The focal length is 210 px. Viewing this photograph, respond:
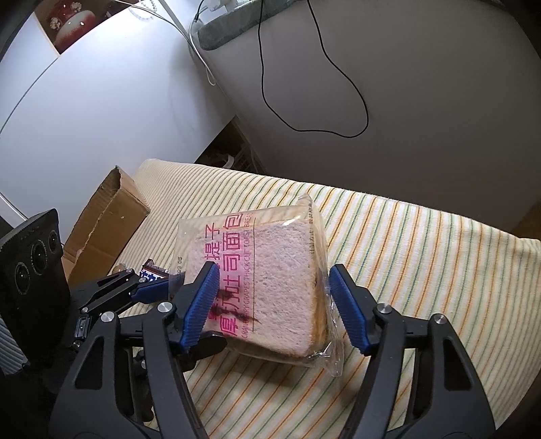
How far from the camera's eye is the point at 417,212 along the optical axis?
0.412 feet

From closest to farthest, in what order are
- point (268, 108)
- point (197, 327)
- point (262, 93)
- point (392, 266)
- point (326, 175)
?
1. point (197, 327)
2. point (392, 266)
3. point (262, 93)
4. point (268, 108)
5. point (326, 175)

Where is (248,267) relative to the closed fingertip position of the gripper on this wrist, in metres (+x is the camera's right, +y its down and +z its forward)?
(-0.014, -0.006, -0.016)

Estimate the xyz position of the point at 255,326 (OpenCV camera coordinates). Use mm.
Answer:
(-9, 61, 100)

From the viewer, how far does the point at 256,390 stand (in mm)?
105

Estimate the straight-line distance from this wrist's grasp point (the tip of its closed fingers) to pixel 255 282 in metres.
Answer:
0.023

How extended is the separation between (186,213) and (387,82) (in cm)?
41.0

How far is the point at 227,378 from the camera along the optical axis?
0.383ft

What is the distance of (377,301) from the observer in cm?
10.9

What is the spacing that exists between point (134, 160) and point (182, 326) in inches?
20.04

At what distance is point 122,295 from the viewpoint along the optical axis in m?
0.127

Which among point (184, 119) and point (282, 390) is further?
point (184, 119)

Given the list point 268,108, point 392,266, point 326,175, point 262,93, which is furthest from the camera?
point 326,175

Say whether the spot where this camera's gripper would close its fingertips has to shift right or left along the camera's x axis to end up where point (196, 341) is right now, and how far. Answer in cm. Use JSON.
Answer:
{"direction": "left", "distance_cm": 3.2}

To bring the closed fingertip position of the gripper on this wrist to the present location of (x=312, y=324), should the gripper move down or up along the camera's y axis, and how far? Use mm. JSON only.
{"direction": "down", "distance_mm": 18}

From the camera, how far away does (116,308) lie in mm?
120

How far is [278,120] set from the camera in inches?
20.68

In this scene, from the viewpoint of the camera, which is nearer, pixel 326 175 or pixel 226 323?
pixel 226 323

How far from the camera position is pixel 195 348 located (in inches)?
3.57

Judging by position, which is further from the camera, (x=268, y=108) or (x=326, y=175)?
(x=326, y=175)

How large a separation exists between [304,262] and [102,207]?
0.444m

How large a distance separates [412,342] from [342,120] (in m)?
0.473

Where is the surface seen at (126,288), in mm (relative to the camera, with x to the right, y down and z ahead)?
(-118, 61, 132)

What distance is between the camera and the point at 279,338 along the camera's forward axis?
0.092 meters

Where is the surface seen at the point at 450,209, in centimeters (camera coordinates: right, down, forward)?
(50.5, -1.2, 42.6)

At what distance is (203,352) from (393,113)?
0.480 meters

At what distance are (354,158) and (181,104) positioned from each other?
19.37 inches
